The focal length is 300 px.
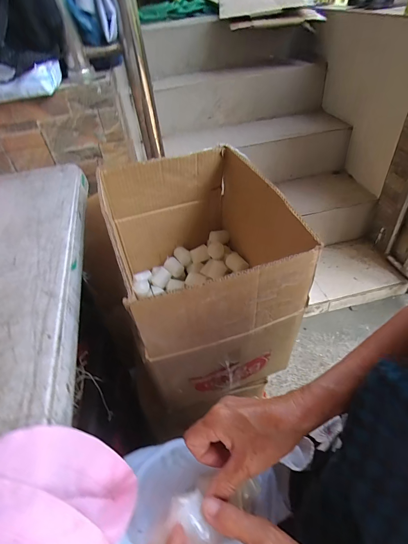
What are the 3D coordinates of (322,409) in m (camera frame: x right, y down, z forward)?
(0.105, 0.122, 0.267)

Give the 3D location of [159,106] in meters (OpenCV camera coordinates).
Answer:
(-0.223, -0.838, 1.532)

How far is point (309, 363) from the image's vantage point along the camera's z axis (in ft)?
3.44

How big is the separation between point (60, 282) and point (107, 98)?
48.8 cm

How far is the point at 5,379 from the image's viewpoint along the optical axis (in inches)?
11.37

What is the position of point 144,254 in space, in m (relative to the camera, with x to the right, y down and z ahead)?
(-0.151, -0.045, 0.771)

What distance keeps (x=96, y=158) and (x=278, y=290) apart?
57.9 centimetres

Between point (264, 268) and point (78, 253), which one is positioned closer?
point (264, 268)

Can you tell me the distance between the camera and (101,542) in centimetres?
22.6

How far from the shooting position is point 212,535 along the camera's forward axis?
0.813ft

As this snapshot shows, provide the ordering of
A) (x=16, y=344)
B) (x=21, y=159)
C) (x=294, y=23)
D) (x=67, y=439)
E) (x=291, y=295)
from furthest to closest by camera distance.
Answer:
1. (x=294, y=23)
2. (x=21, y=159)
3. (x=291, y=295)
4. (x=16, y=344)
5. (x=67, y=439)

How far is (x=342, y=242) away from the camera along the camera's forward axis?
137.2cm

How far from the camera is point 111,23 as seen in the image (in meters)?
0.66

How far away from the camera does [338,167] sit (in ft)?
5.37

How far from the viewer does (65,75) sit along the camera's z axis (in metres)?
0.69

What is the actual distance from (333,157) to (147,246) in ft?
4.00

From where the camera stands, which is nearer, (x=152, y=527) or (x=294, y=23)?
(x=152, y=527)

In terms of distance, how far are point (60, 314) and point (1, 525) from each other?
19.3 cm

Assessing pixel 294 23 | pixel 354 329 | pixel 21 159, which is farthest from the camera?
pixel 294 23

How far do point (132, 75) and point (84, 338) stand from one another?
0.64m

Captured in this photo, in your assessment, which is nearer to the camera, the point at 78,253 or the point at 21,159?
the point at 78,253

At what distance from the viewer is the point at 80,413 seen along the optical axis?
559 millimetres
